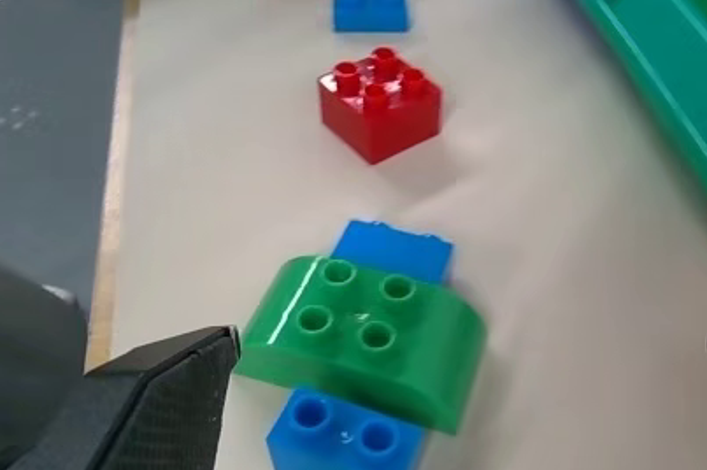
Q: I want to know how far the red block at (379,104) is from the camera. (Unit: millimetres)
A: 233 mm
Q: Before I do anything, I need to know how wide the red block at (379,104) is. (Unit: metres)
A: 0.041 m
